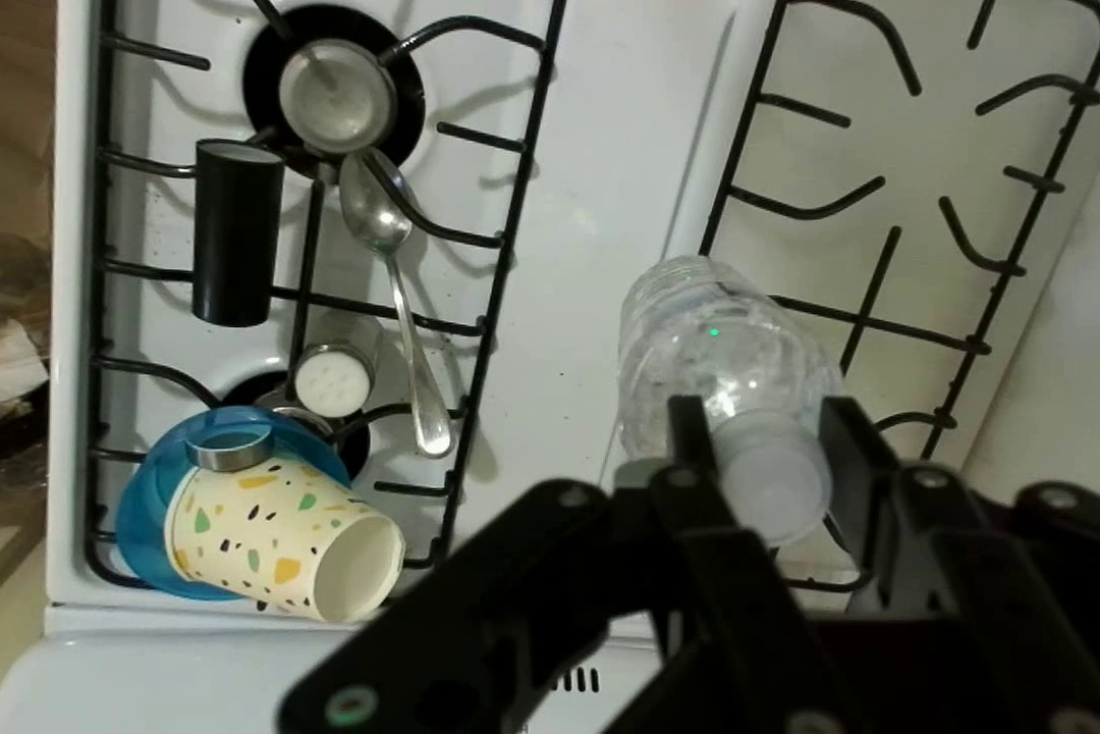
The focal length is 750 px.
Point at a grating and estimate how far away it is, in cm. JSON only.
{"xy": [304, 297], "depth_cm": 45.4}
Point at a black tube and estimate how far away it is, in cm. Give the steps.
Position in the image: (235, 234)
Opposite edges: (232, 327), (240, 141)
Size in the image = √((240 − 232)² + (327 − 141)²) = 186 px
True size ≈ 9.9 cm
Distance = focal length × true size / size in the image = 750 × 9.9 / 186 = 39.9 cm
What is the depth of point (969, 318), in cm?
56.1
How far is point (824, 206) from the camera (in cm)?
48.1
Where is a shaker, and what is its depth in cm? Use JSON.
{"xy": [334, 383], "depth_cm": 42.5}
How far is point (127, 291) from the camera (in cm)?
44.7
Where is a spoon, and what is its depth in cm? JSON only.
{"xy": [414, 351], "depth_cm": 46.2}
